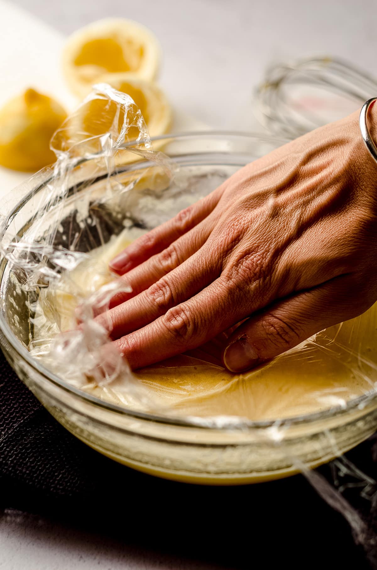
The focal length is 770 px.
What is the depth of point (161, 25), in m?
0.639
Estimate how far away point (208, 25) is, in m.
0.646
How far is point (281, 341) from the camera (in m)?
0.308
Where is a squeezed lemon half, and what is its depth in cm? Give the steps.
Pixel: (115, 117)
Endpoints: (53, 143), (166, 97)
Size in the image = sqrt((166 - 53)^2 + (143 - 97)^2) = 122 px
Physical size: about 5.8 cm
Distance = focal length * physical size / size in the image = 770 * 5.8 / 122 = 36.6 cm
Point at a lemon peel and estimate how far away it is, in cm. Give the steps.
Pixel: (110, 52)
Endpoints: (62, 63), (158, 42)
Size in the image = sqrt((158 - 62)^2 + (63 - 42)^2) = 98 px
Physical size: about 6.6 cm
Distance = focal length * physical size / size in the image = 770 * 6.6 / 98 = 51.9 cm
